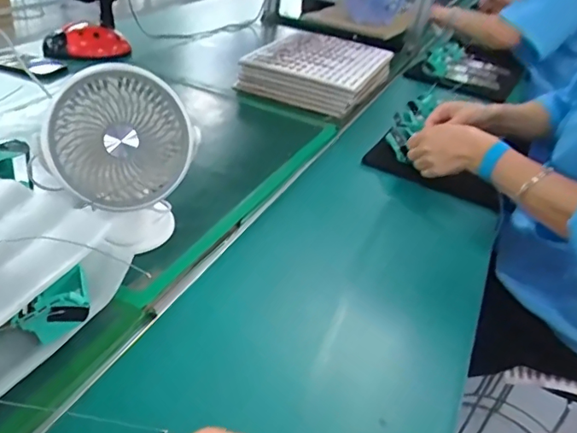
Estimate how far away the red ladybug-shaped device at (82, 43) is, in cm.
115.3
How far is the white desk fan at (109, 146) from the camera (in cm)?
54.9
